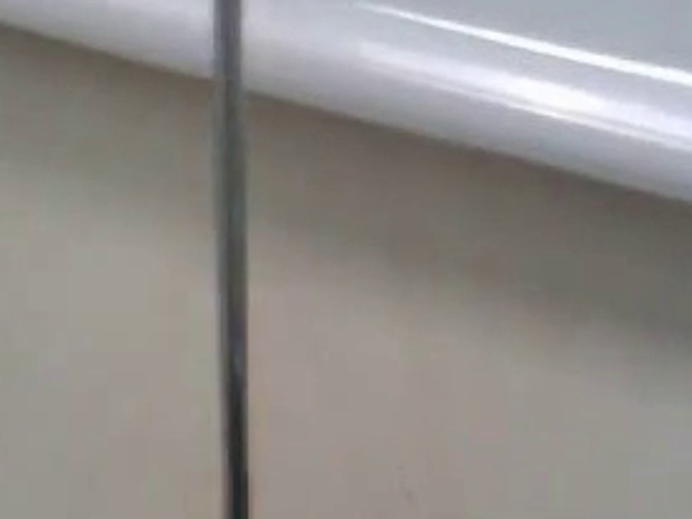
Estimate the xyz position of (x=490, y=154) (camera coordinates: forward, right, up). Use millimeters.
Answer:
(173, 19, 14)

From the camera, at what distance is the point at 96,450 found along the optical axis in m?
0.169

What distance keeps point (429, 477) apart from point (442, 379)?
1.3cm

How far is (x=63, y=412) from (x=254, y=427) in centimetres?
2.7

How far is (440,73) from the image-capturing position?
0.560 ft

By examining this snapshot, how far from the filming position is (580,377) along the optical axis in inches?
6.57

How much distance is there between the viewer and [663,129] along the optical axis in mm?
168

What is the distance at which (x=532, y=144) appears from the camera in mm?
169

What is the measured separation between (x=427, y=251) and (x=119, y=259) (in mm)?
43

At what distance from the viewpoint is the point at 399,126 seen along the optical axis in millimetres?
172

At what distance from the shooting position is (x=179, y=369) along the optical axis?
170 mm

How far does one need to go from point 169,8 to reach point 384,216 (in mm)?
42

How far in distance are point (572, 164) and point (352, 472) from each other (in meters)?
0.050

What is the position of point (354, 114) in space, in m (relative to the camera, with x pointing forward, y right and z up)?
(0.172, 0.001, 0.020)

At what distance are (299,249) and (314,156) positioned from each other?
1.3cm

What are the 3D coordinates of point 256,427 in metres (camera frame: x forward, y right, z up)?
(0.168, -0.012, -0.023)

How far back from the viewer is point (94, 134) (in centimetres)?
17.7

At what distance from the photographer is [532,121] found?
16.8 centimetres
